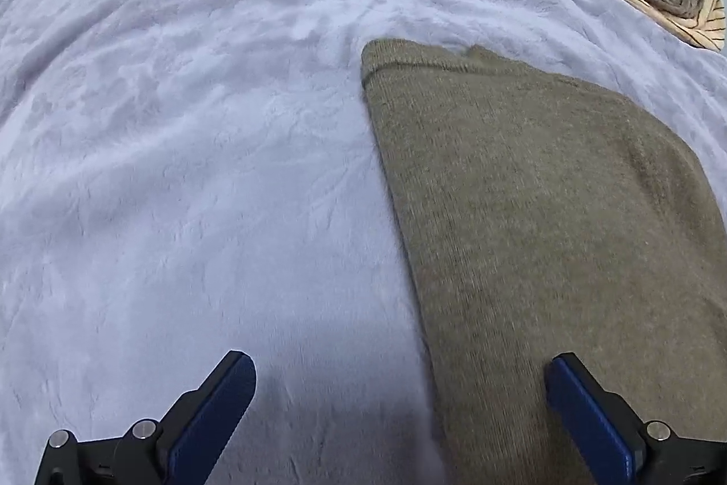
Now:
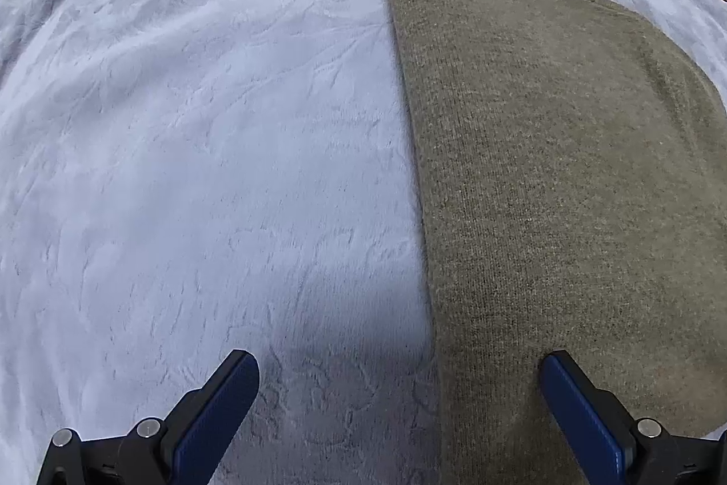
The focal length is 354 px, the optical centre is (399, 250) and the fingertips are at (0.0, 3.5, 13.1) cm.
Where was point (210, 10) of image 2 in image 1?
[187, 126]
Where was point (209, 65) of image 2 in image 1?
[193, 196]
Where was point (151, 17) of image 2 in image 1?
[126, 126]
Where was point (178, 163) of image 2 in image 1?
[175, 311]
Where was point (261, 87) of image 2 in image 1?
[253, 226]
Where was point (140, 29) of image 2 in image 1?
[116, 140]
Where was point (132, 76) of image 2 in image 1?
[112, 200]
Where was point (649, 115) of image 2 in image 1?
[635, 216]
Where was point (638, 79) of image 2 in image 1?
[622, 175]
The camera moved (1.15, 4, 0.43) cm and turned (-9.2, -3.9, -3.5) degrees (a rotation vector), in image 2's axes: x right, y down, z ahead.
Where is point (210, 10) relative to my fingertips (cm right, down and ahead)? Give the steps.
Same point in image 1: (187, 126)
Lens distortion: too large to triangulate
Depth ≈ 14.8 cm
Right of the camera ≈ -11.0 cm
Down from the camera ≈ -13.9 cm
Offset = (right, down, depth) - fingertips = (-11.0, -13.9, 14.8) - (0.0, 3.5, 13.1) = (-11.0, -17.4, 1.7) cm
If I closed now, would that point be between the fingertips? no
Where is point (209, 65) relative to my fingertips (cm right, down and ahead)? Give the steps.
Same point in image 1: (193, 196)
Lens distortion: too large to triangulate
Depth ≈ 14.7 cm
Right of the camera ≈ -10.0 cm
Down from the camera ≈ -9.7 cm
Offset = (right, down, depth) - fingertips = (-10.0, -9.7, 14.7) - (0.0, 3.5, 13.1) = (-10.0, -13.2, 1.6) cm
If I closed now, would that point be between the fingertips? no
